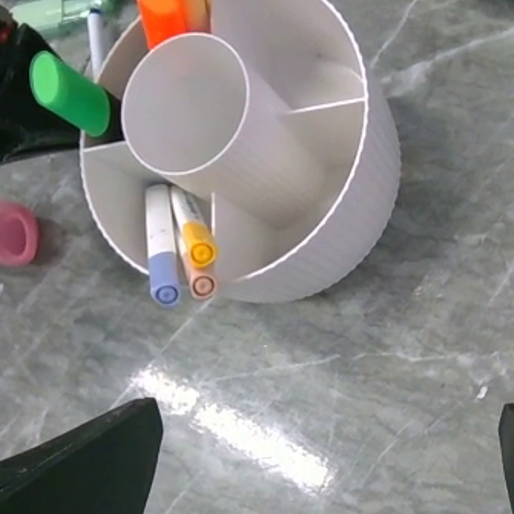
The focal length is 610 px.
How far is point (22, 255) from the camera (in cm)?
40.0
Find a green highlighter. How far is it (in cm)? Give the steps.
Location: (68, 94)
Endpoints: (63, 119), (90, 81)
Span in the image = √((90 − 63)² + (119 − 81)²) = 47 px
Physical span ≈ 2.1 cm
Depth = focal length × physical span ÷ span in the image = 610 × 2.1 ÷ 47 = 27.3 cm
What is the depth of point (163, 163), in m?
0.259
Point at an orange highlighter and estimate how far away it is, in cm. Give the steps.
Location: (174, 2)
Endpoints: (140, 12), (209, 12)
Span in the image = 209 − 140 = 69 px
Physical span ≈ 3.0 cm
Depth = focal length × physical span ÷ span in the image = 610 × 3.0 ÷ 69 = 26.5 cm
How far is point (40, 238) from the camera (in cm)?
42.2
